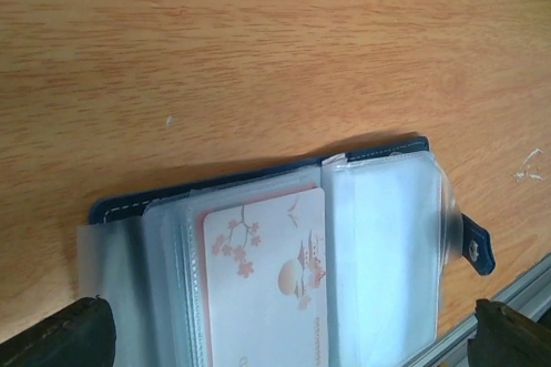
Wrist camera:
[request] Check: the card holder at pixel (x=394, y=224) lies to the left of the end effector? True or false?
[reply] False.
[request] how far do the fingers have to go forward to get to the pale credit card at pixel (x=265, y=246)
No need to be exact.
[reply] About 0.05 m.
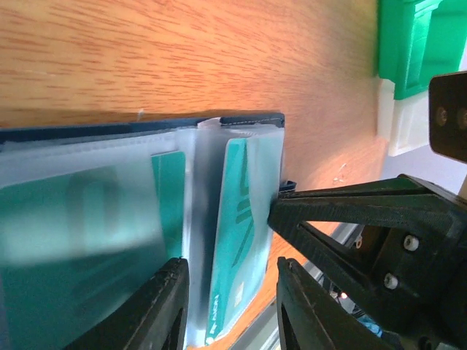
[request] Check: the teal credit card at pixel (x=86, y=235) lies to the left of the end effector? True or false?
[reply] True.
